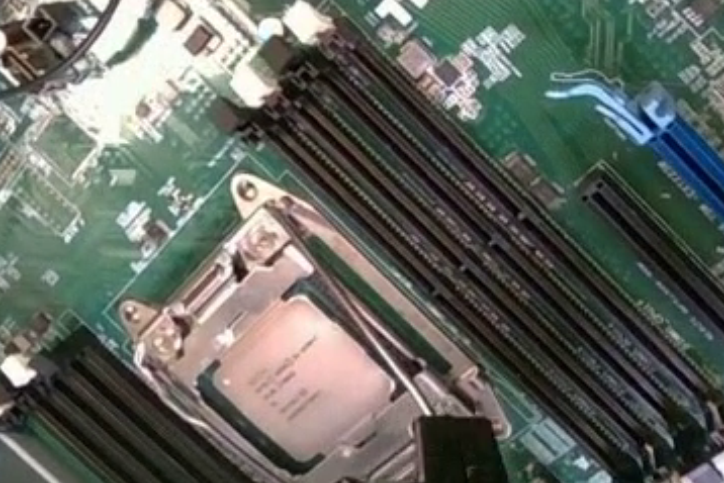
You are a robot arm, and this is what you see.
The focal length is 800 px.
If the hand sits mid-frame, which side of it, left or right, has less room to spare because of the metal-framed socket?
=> left
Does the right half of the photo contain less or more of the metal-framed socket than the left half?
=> less
